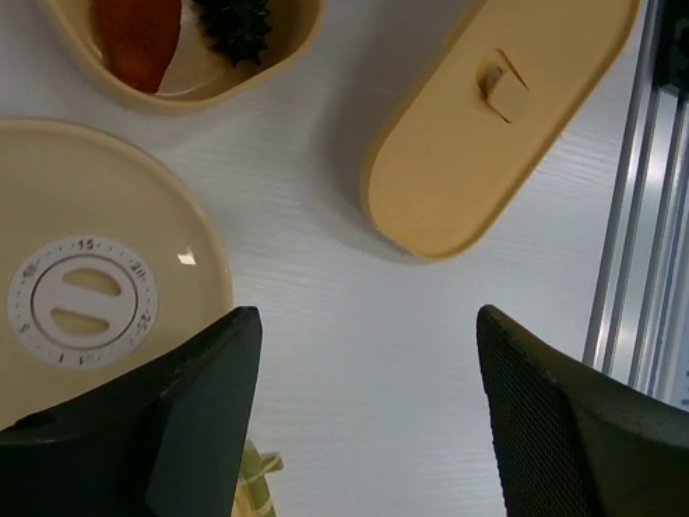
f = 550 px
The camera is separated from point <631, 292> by 38.1 cm.
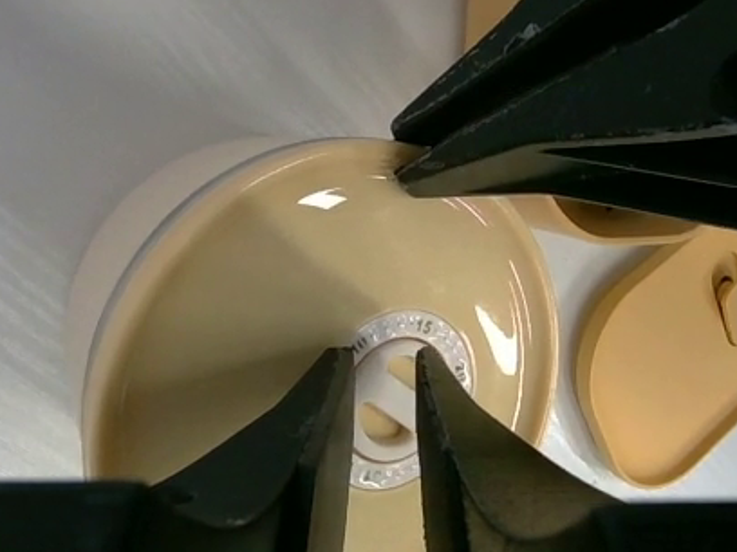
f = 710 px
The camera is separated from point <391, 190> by 14.1 cm.
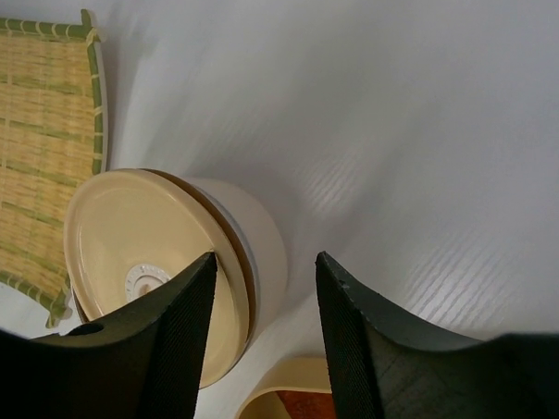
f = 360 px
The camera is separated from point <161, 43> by 24.7 cm.
